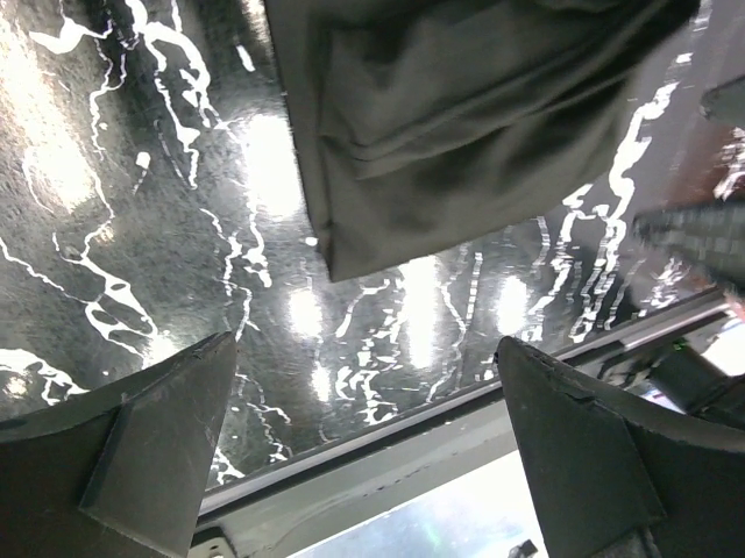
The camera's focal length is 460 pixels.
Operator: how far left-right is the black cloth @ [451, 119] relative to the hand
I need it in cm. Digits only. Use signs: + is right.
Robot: 3.3
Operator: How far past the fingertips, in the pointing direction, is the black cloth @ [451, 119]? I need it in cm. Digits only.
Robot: 9.1
